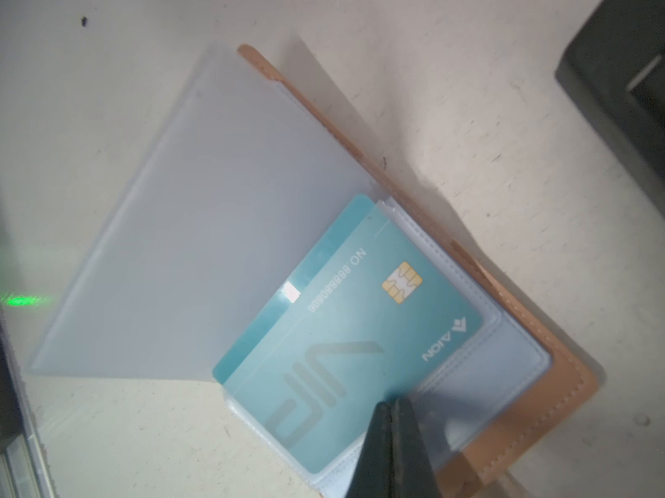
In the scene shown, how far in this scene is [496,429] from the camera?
0.079 meters

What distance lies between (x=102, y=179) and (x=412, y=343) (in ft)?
0.653

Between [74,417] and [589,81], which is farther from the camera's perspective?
[74,417]

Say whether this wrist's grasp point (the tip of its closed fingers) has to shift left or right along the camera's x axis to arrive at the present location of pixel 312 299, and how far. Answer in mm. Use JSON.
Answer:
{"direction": "left", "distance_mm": 20}

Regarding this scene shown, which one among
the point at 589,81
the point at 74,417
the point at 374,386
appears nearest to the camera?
the point at 589,81

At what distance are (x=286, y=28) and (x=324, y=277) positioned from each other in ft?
0.344

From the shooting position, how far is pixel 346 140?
0.360 feet

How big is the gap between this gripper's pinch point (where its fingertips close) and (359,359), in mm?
19

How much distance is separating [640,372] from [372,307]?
78mm

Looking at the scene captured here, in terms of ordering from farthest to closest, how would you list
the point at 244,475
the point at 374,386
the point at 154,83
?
the point at 154,83, the point at 244,475, the point at 374,386

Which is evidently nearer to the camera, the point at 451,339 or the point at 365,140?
the point at 451,339

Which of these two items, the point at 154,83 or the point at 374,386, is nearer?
the point at 374,386

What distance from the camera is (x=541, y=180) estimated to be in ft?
0.258

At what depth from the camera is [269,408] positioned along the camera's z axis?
107 mm

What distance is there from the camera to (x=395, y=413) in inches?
3.22

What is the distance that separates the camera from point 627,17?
0.057 metres

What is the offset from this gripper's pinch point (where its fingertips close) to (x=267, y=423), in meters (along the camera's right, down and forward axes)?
(-0.038, 0.008, 0.015)

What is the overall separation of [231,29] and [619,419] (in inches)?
8.06

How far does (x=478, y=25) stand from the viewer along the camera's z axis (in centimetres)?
9.0

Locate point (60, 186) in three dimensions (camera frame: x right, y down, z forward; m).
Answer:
(-0.173, -0.037, 0.209)

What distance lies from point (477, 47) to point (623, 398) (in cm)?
11.1

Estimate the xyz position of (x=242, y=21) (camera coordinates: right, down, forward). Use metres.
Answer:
(-0.040, -0.098, 0.140)

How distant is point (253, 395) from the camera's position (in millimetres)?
109

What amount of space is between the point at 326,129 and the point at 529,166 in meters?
0.074

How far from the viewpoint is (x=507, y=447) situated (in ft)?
0.257

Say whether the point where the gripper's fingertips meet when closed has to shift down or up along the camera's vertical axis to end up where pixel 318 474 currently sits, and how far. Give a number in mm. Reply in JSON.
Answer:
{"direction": "down", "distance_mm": 25}

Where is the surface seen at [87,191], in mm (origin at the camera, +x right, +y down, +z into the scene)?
(-146, -32, 193)
